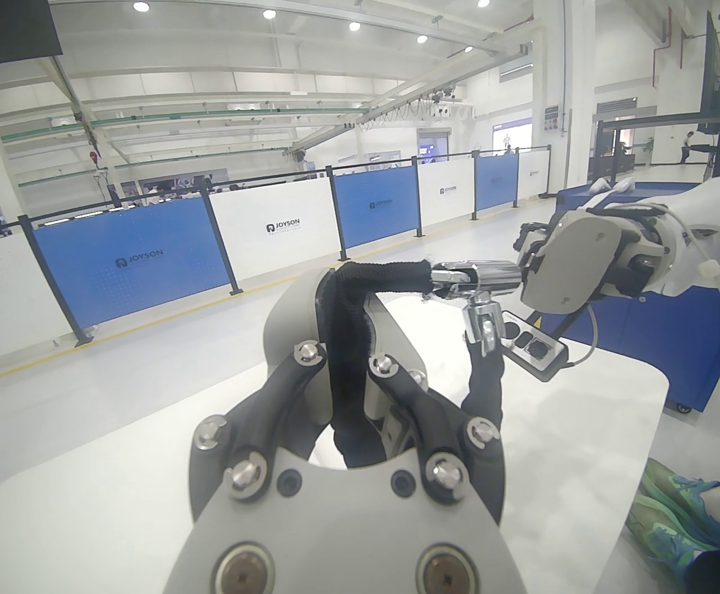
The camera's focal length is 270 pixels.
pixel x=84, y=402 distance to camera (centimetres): 159
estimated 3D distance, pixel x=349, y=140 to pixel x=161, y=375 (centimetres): 679
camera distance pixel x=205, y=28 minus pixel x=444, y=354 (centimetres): 361
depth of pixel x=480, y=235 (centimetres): 384
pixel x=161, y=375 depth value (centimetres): 177
